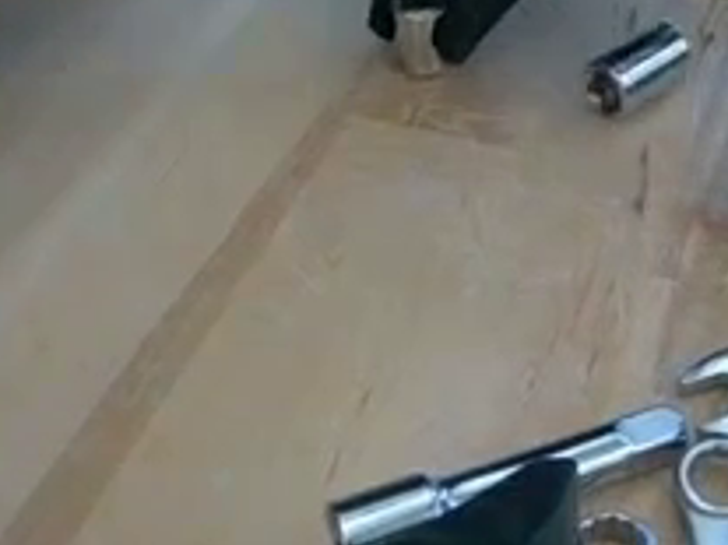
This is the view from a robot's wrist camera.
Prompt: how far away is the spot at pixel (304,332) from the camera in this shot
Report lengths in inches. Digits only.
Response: 10.3

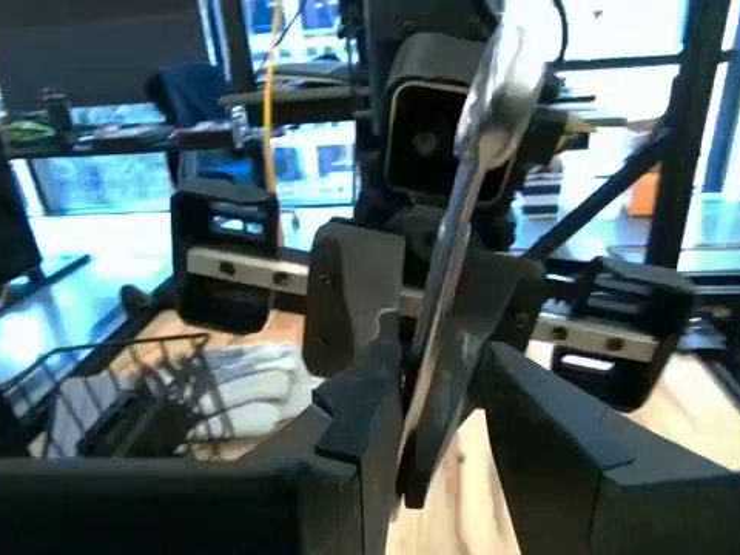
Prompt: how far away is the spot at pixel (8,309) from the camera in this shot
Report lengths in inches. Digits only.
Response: 100.6

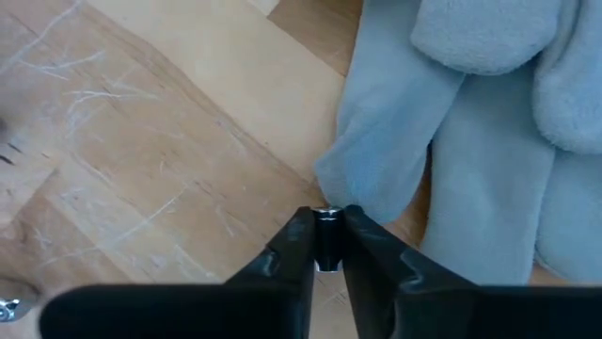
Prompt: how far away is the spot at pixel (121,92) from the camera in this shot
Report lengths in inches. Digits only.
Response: 4.3

